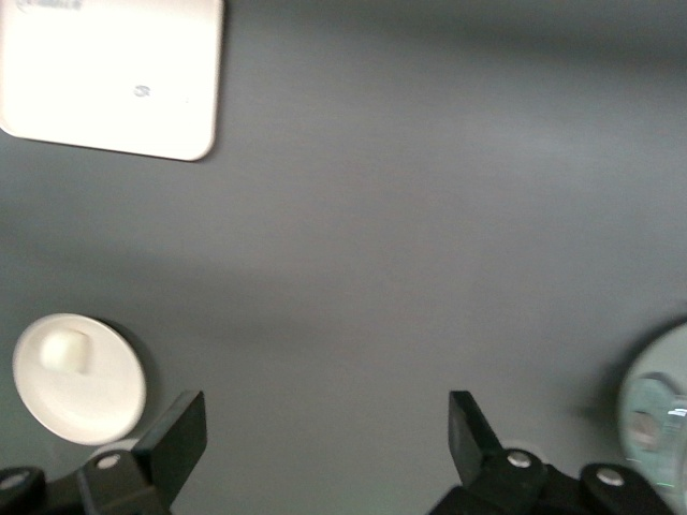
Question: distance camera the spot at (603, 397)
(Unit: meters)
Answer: Around 0.537 meters.

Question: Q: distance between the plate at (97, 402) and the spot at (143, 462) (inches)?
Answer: About 24.1 inches, straight-line.

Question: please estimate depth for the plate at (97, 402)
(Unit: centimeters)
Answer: Estimated at 61.4 centimeters.

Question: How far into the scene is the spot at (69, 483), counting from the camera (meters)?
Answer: Approximately 0.107 meters.

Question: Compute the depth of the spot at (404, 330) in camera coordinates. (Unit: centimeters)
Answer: Close to 55.0 centimeters.

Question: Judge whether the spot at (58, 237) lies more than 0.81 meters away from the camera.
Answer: no

